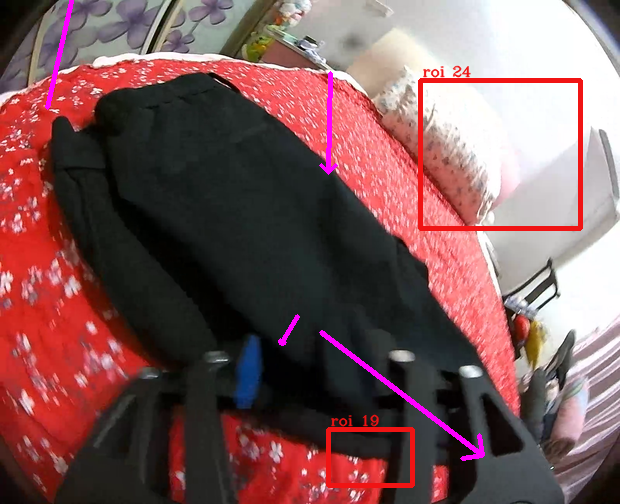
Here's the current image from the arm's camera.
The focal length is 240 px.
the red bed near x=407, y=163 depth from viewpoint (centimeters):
77.8
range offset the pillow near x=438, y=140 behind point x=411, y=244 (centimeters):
43.7
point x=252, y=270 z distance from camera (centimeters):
11.5
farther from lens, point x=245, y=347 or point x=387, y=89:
point x=387, y=89
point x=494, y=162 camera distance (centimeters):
85.6
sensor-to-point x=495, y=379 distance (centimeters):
40.6
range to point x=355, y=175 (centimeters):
38.7
